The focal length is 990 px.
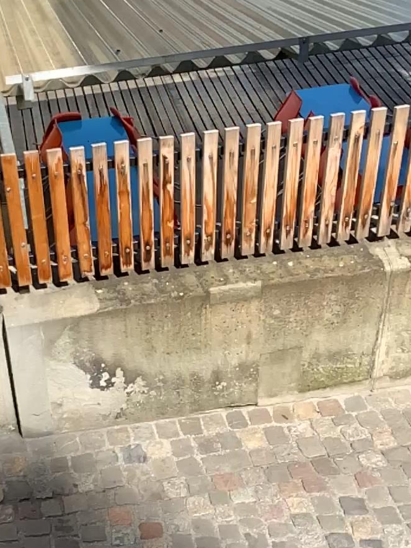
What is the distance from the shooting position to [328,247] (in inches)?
156

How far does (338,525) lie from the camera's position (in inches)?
146

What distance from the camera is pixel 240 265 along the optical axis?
152 inches

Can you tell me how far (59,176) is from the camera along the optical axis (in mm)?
3466

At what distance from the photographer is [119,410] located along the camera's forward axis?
4.02m

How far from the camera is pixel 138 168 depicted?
3554mm

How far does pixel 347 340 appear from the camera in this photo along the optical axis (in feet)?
13.7

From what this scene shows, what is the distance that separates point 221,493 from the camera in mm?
3836
